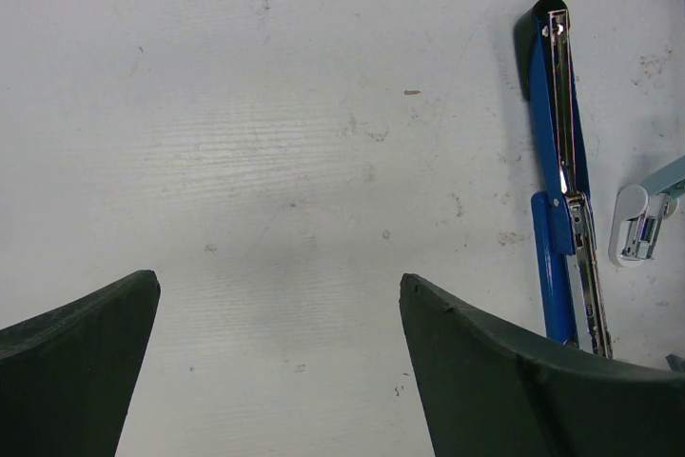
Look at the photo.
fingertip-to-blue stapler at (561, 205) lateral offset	Right: 204 millimeters.
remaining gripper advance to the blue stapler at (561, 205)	129 millimeters.
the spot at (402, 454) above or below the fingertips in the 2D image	Below.
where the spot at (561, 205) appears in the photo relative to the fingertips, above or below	Above.
